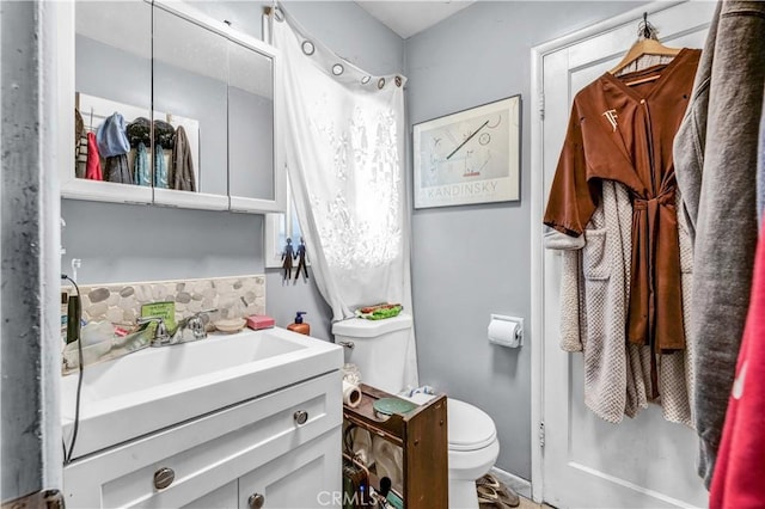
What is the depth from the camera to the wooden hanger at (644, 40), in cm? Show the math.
Edges: (646, 13), (611, 74)
True size across the view ~ 26.1 cm
Apparent size = sqrt((646 - 611)**2 + (74 - 13)**2) = 70 px
Focal length ~ 350 px
Distance = focal length * true size / apparent size = 350 * 26.1 / 70 = 130.5 cm
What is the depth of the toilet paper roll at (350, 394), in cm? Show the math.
Edges: (351, 382), (351, 407)
True size across the view ~ 8.8 cm
Apparent size = 407 - 382 = 25 px
Distance = focal length * true size / apparent size = 350 * 8.8 / 25 = 123.2 cm
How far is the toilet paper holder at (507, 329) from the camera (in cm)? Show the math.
Edges: (487, 331), (523, 331)
True size across the view ~ 17.0 cm
Apparent size = 523 - 487 = 36 px
Distance = focal length * true size / apparent size = 350 * 17.0 / 36 = 165.3 cm
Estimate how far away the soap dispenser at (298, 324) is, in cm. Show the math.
Edges: (303, 311), (303, 334)
True size across the view ~ 9.9 cm
Apparent size = 334 - 311 = 23 px
Distance = focal length * true size / apparent size = 350 * 9.9 / 23 = 150.7 cm
